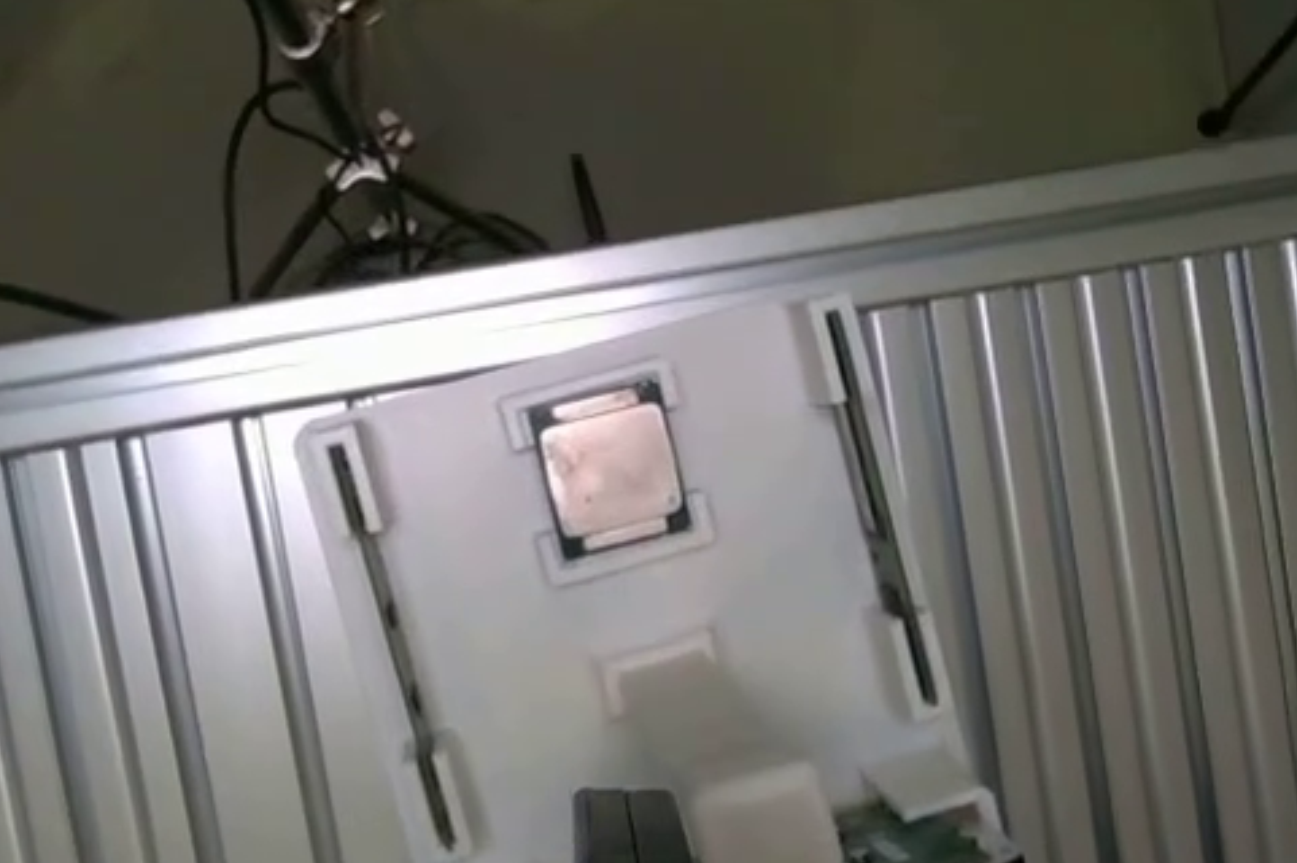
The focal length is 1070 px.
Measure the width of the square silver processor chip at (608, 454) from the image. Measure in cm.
4.2 centimeters

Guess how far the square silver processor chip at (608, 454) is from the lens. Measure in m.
0.346 meters

